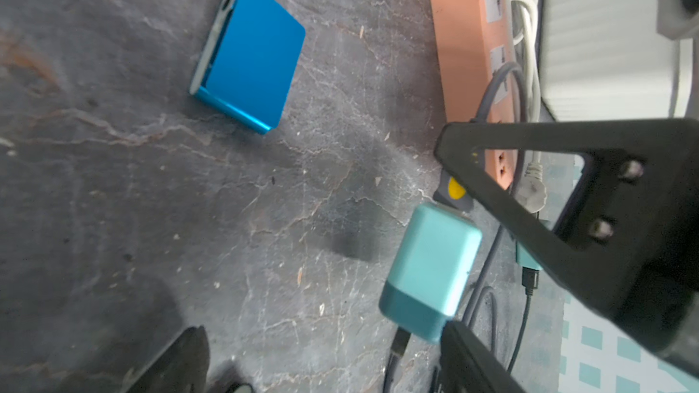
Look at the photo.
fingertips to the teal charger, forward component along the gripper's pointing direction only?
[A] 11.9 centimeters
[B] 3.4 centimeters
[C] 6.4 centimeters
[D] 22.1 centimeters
[B] 3.4 centimeters
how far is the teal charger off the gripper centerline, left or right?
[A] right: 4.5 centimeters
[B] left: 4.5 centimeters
[A] right: 4.5 centimeters
